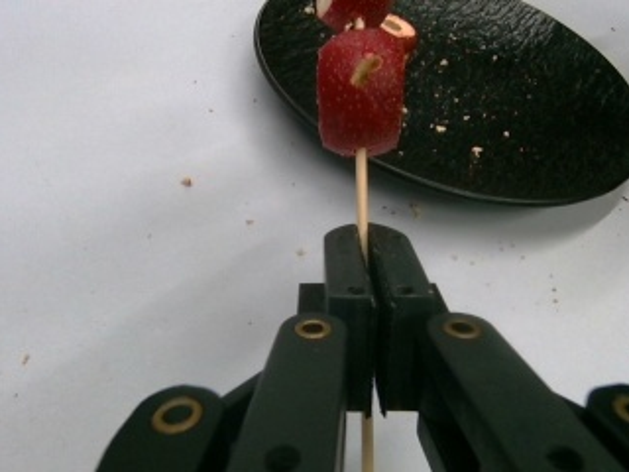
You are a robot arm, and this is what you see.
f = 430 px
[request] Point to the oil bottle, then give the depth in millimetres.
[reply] There isn't an oil bottle in this view.
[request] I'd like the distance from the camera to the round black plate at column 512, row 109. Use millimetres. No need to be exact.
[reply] 228 mm
